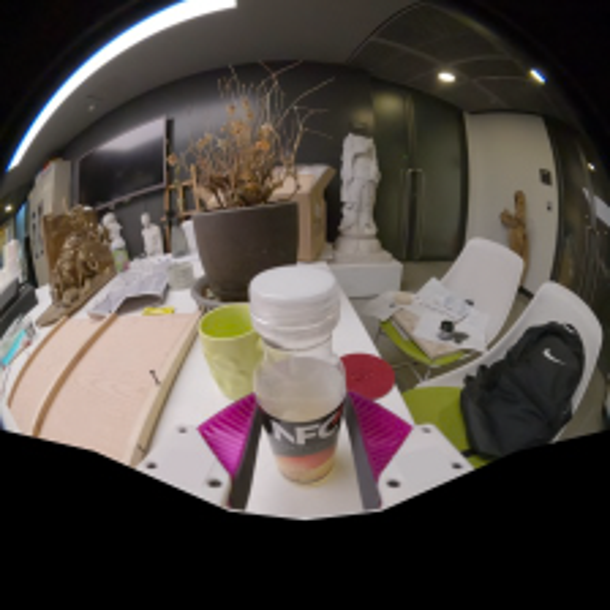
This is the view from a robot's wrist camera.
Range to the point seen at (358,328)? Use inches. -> roughly 16.3 inches
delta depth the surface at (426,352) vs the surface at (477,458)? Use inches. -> roughly 14.5 inches
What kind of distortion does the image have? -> Wide-angle fisheye distortion
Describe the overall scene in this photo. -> A gripper with purple ridged pads is around a clear bottle with a white cap, above a cluttered white table in a dark-walled room. A green cup, a large potted plant with dry branches and a wooden panel are also on the table. Statues stand in the background, and white chairs on the right hold papers and a backpack.
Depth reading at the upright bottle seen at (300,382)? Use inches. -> roughly 4.0 inches
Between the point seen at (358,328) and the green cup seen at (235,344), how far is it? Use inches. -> roughly 9.6 inches
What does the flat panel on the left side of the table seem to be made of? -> Wood
